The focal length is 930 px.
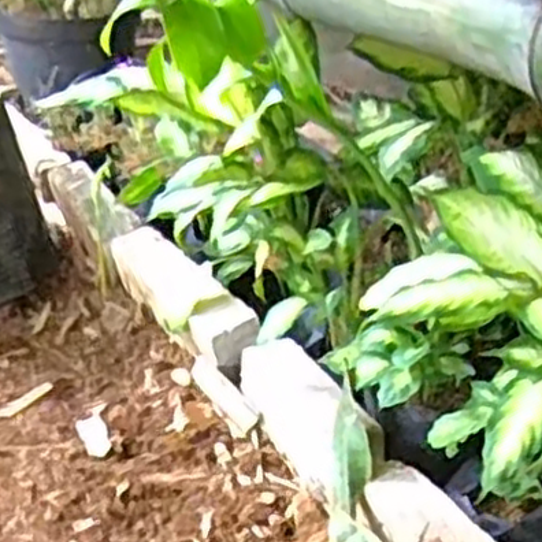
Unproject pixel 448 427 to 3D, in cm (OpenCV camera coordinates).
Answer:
(19.8, 17.5, 102.0)

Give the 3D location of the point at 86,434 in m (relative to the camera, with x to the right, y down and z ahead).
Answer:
(-0.269, 0.240, 1.361)

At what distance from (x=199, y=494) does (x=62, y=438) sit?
0.847ft

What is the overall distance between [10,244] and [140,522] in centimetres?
63.5

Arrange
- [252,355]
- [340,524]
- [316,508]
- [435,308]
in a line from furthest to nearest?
[252,355], [316,508], [340,524], [435,308]

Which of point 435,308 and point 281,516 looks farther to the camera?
point 281,516

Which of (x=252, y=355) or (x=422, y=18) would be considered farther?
(x=252, y=355)

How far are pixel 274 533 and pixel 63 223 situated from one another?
0.93 m

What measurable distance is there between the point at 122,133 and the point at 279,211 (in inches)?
35.38

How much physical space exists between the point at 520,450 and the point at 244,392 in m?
0.55

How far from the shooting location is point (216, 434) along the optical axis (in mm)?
1289

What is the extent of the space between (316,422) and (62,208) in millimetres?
851

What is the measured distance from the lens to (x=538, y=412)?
2.763ft

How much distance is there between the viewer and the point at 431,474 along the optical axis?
1.12m

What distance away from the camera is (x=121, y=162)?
2.18m

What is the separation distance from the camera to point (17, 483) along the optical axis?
126.7 centimetres

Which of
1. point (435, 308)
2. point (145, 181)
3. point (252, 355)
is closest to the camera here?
point (435, 308)

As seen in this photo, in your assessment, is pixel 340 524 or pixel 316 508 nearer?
pixel 340 524

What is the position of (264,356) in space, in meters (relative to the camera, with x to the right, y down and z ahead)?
(-0.008, 0.118, 1.273)

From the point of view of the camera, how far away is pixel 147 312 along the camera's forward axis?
157.2 cm

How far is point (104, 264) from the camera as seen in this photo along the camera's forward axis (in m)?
1.67

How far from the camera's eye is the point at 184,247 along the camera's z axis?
152.4cm

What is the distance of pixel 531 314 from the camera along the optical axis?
0.84 meters
